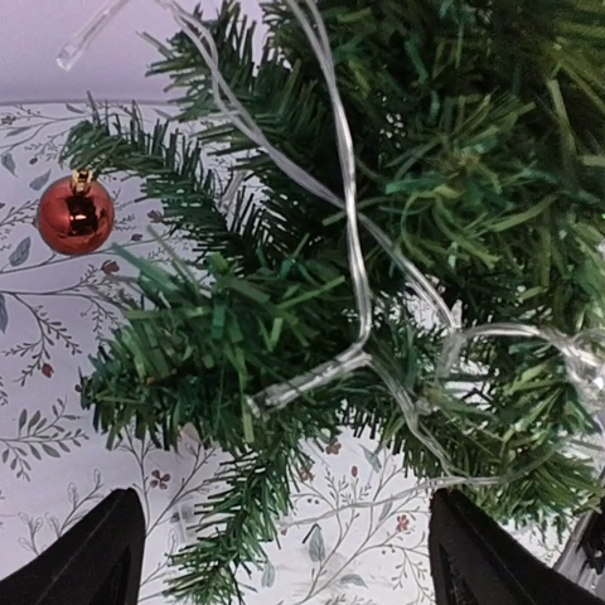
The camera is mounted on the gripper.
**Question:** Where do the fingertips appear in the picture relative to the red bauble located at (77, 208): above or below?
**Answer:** below

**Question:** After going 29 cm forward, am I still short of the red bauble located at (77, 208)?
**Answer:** no

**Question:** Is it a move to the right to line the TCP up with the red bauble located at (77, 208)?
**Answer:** no

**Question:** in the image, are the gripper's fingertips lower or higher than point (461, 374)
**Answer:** lower

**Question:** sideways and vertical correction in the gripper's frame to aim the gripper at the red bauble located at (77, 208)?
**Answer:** left: 11.6 cm; up: 3.8 cm

